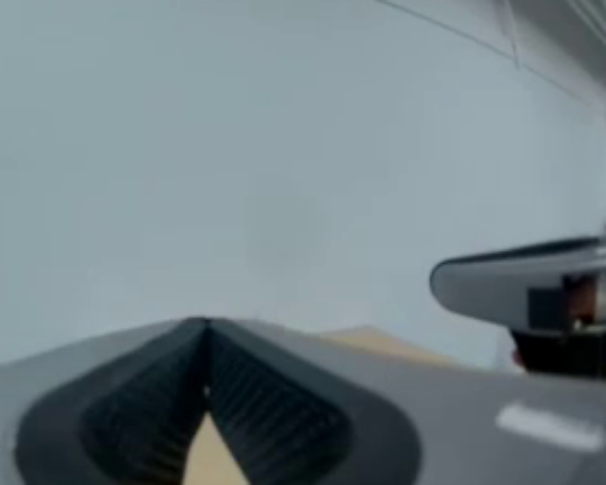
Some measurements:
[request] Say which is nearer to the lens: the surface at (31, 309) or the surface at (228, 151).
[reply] surface at (31, 309)
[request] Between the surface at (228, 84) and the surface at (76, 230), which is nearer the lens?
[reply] surface at (76, 230)
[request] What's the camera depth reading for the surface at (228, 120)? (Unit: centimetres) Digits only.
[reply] 95.0
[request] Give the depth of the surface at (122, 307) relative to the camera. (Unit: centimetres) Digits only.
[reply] 83.6
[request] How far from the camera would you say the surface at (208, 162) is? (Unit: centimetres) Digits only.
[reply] 92.9
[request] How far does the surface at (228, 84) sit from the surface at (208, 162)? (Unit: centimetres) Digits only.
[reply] 26.1
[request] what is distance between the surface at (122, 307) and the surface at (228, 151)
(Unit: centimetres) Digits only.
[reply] 55.4
